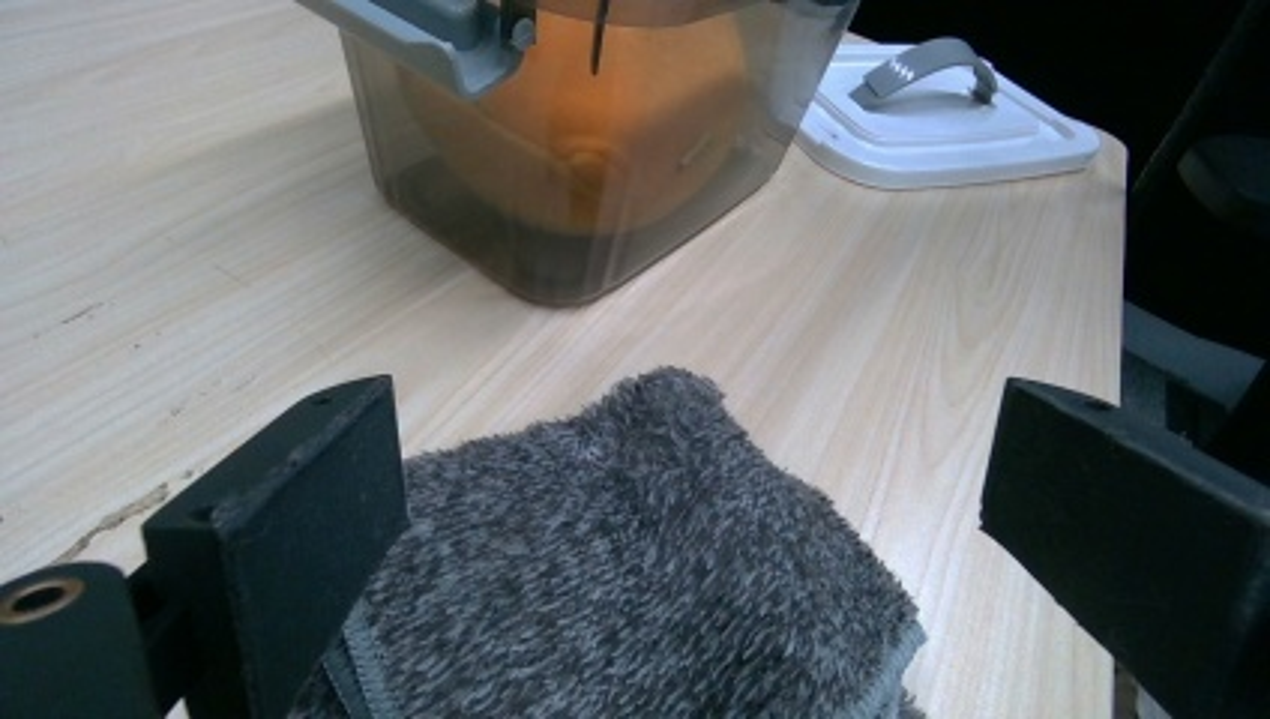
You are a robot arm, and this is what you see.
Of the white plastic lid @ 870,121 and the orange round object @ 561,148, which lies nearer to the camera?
orange round object
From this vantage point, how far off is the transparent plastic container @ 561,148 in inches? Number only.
8.3
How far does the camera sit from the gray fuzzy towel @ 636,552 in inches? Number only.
6.4
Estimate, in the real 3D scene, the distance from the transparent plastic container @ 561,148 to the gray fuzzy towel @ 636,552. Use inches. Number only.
5.0
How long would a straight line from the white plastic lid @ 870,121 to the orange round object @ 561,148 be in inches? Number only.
10.6
